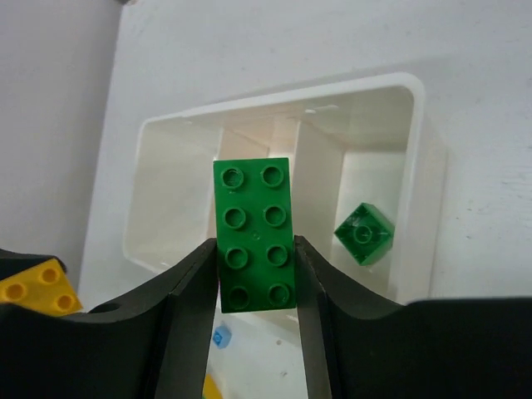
**Should the gripper head left in the camera's view if it wants to get sideways closer to the yellow-orange lego brick at (41, 288)?**
yes

**If only the left half of the picture were kept, would the yellow-orange lego brick at (41, 288) be cropped out?**
no

